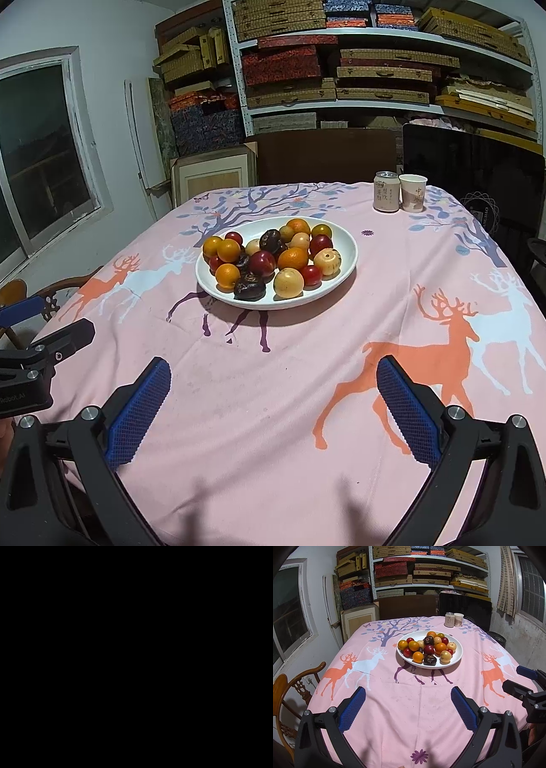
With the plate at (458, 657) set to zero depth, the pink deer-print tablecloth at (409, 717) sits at -0.127 m.
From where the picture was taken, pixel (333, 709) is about 0.061 m away.
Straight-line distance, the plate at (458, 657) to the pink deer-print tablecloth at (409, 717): 0.256 m.
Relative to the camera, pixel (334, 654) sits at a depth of 1.339 m.
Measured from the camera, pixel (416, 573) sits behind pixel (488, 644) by 0.646 m.
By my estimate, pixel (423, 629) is 0.602 m from the camera.
